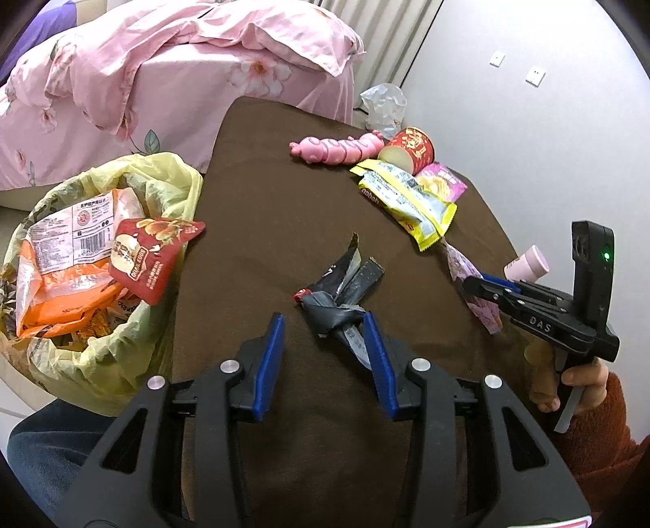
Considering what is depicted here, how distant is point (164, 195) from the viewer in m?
0.192

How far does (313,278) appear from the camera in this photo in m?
0.178

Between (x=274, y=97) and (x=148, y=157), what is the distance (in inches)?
10.09

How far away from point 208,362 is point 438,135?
1564mm

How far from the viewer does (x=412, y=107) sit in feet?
5.036

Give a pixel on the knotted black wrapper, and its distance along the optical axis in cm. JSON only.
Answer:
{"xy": [337, 297], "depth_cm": 16.2}

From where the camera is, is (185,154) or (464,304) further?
(185,154)

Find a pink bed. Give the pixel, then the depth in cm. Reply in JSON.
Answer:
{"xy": [163, 73], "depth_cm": 28.6}

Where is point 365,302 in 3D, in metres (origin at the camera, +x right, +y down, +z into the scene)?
(0.032, 0.032, 0.182)

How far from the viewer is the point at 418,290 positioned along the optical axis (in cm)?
21.2

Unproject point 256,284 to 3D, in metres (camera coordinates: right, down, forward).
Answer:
(-0.043, 0.016, 0.158)

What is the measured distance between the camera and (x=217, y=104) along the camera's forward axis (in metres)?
0.359

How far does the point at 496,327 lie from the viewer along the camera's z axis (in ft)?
0.669

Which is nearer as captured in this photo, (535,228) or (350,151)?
(350,151)

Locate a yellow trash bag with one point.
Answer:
(102, 260)

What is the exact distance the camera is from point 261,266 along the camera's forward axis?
6.57 inches

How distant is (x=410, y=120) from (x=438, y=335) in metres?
1.826

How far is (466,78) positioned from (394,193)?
137.7 cm

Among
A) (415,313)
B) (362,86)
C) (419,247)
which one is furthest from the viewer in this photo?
(362,86)

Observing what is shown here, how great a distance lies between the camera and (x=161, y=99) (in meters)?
0.326
